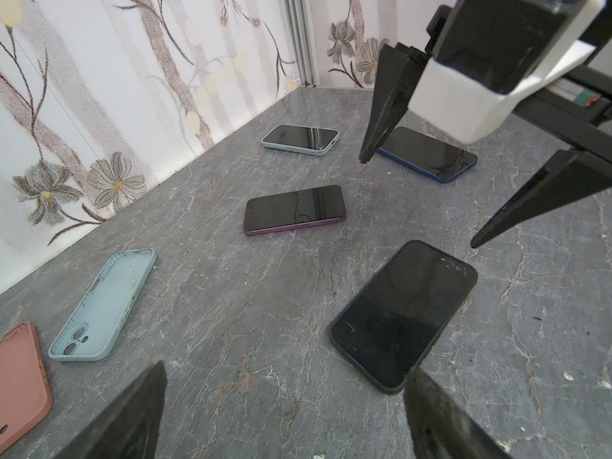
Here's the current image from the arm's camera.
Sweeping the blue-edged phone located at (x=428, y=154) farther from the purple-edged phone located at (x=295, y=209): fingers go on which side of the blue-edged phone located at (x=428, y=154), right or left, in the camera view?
left
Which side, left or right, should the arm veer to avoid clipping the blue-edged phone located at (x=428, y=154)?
left
